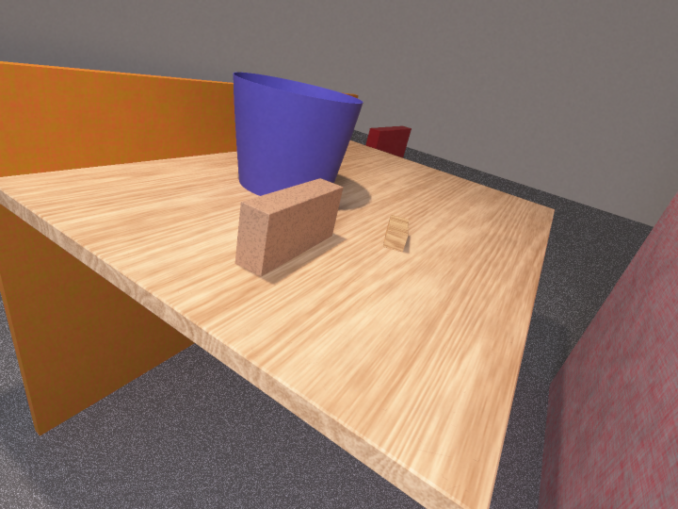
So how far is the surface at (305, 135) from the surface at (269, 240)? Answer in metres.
0.28
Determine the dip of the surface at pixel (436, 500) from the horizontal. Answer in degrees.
90
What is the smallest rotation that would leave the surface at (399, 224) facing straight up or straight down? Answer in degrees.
0
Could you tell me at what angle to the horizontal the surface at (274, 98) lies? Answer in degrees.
84
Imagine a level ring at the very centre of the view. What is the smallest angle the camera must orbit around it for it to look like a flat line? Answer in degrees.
27
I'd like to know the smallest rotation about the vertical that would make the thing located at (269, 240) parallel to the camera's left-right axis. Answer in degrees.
61
